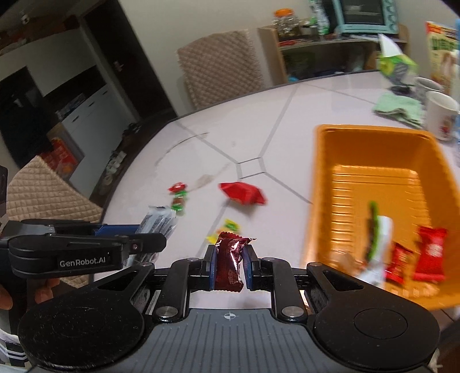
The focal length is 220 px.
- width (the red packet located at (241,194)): 3 centimeters
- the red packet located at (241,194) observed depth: 33 centimeters
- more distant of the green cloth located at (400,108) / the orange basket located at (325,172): the green cloth
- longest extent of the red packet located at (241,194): 8 centimeters
